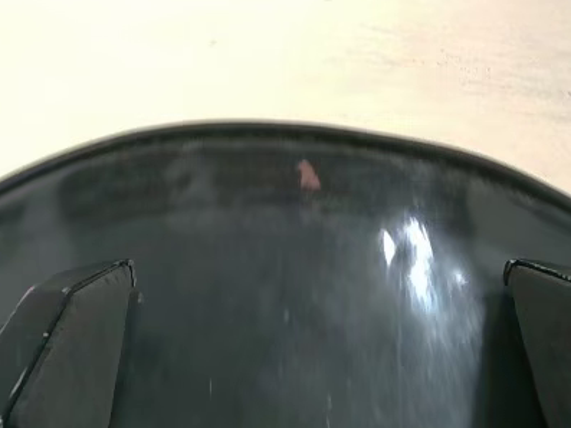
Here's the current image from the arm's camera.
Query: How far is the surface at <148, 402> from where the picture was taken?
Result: 0.096 metres
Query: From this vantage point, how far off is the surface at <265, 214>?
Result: 0.120 metres
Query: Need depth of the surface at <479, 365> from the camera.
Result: 0.098 metres
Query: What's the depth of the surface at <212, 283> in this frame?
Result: 0.111 metres
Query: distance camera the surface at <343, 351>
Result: 0.101 metres
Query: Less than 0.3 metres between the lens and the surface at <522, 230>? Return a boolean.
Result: true
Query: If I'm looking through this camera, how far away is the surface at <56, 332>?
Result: 0.068 metres
